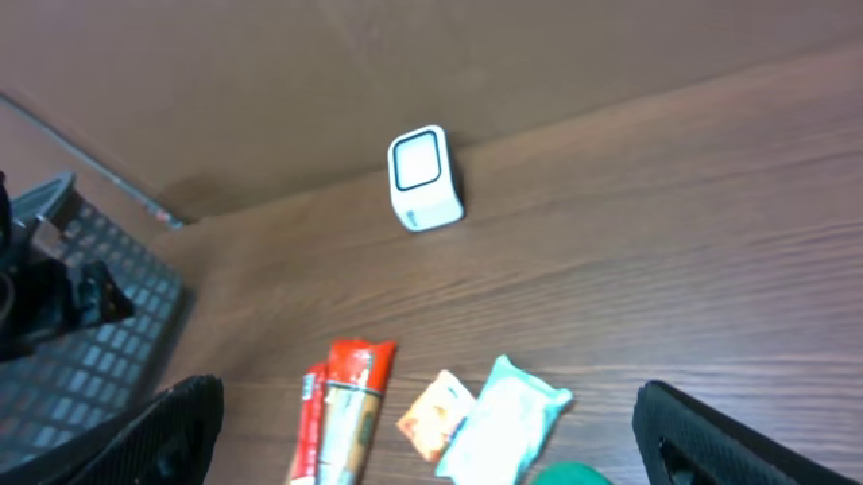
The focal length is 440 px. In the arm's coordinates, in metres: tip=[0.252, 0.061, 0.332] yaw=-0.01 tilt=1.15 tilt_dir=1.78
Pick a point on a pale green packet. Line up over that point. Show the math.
Pale green packet: pixel (495, 446)
Spot straight below the gripper: below the picture
Offset right in the picture ~ -0.088 m
Offset up in the picture ~ 0.068 m
Picture right, in the arm's axes = (cos(yaw), sin(yaw)) = (cos(-0.01), sin(-0.01)) = (1.000, -0.010)
Picture up, in the arm's axes = (-sin(yaw), cos(yaw)) = (0.010, 1.000)
Move = offset right * picture right + offset up * picture up = -0.088 * (1.000, -0.010) + 0.068 * (0.010, 1.000) = (-0.087, 0.069) m
New position = tip + move = (0.252, 0.061) + (-0.087, 0.069) = (0.165, 0.130) m
Length of the move = sqrt((-0.087)**2 + 0.069**2) = 0.111 m
Lined up before the move (within 0.02 m)? 0.111 >= 0.02, so no
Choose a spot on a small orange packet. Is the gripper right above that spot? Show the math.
Small orange packet: pixel (429, 423)
Spot straight below the gripper: below the picture
Offset right in the picture ~ -0.152 m
Offset up in the picture ~ 0.094 m
Picture right, in the arm's axes = (cos(yaw), sin(yaw)) = (cos(-0.01), sin(-0.01)) = (1.000, -0.010)
Picture up, in the arm's axes = (-sin(yaw), cos(yaw)) = (0.010, 1.000)
Move = offset right * picture right + offset up * picture up = -0.152 * (1.000, -0.010) + 0.094 * (0.010, 1.000) = (-0.151, 0.096) m
New position = tip + move = (0.252, 0.061) + (-0.151, 0.096) = (0.101, 0.157) m
Length of the move = sqrt((-0.151)**2 + 0.096**2) = 0.179 m
Lined up (within 0.02 m)? 0.179 >= 0.02, so no
